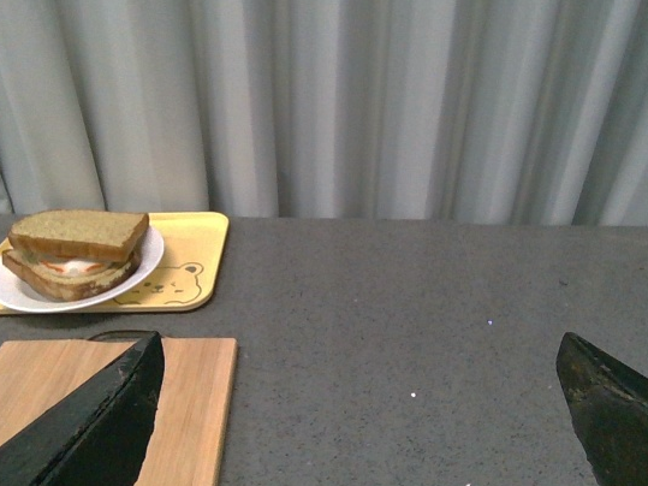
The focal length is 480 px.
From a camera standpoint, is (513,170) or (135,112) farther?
(513,170)

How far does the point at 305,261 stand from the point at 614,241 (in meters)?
0.450

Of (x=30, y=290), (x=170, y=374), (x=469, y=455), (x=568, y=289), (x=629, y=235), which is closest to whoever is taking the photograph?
(x=469, y=455)

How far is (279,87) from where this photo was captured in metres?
0.697

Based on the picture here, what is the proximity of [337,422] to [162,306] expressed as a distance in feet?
0.825

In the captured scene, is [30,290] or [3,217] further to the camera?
[3,217]

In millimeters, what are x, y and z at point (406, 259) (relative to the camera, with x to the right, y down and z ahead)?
(113, 22, 659)

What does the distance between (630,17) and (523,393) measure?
1.614ft

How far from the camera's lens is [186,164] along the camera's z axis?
28.42 inches

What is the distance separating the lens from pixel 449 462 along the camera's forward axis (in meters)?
0.392

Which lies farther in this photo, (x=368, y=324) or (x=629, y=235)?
(x=629, y=235)

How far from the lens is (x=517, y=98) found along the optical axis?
0.665 m

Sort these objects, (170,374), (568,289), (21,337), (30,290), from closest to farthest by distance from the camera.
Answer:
(170,374) → (21,337) → (30,290) → (568,289)

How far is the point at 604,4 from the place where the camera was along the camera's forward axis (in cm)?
61.0

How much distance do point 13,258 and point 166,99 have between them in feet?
0.935

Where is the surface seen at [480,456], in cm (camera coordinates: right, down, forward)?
(12.8, 17.6, 39.7)

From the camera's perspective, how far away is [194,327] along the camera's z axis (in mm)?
534

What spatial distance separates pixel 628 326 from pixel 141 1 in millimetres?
694

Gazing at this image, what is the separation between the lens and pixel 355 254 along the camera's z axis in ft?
2.203

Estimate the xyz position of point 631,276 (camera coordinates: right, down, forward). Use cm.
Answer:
(39.9, 4.3, 62.7)

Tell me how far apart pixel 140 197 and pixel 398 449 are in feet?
1.808

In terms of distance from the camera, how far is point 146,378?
0.293 ft

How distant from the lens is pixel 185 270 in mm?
623
